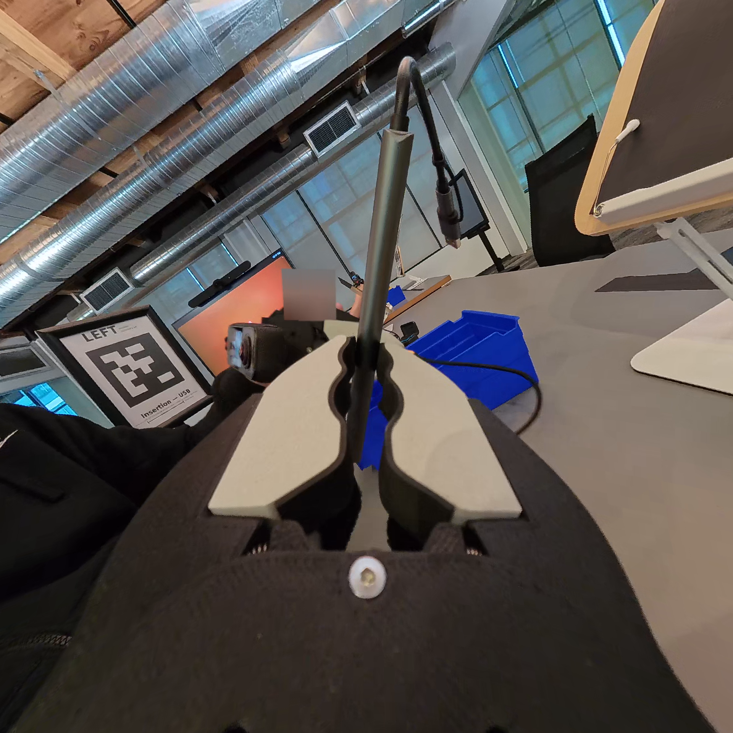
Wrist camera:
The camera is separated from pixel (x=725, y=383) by 26.9 cm.
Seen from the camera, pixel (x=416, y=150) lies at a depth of 483.5 cm.
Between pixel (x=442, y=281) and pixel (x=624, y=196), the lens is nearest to pixel (x=624, y=196).
